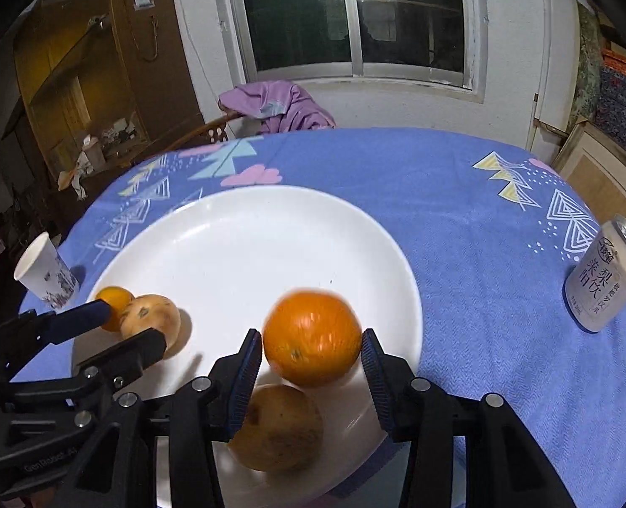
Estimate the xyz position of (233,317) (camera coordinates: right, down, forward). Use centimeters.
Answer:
(-5.7, 4.5, 17.3)

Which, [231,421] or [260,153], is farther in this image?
[260,153]

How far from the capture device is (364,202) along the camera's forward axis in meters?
0.257

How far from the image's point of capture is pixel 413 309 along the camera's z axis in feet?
0.423

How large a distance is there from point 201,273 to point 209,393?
0.152 metres

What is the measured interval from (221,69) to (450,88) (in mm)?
1086

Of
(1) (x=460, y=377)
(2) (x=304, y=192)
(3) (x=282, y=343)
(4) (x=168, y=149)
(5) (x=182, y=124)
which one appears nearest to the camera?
(3) (x=282, y=343)

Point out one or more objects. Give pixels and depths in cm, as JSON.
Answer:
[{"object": "plate", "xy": [235, 252], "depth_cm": 21.7}, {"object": "bigger orange", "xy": [313, 336], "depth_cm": 10.3}]

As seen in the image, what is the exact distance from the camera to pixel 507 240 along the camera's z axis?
20.0 cm

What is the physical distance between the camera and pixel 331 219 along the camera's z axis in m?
0.205

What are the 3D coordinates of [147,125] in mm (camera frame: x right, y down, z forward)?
(-696, -556, 832)

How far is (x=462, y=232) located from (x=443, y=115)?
1.071 m

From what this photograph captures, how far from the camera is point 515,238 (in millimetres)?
200

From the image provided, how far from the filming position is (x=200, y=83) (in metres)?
1.026

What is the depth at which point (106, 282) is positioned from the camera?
0.179 meters

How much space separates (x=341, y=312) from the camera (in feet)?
0.366

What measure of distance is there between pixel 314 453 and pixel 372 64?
1342mm

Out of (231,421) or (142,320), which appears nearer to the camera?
(231,421)
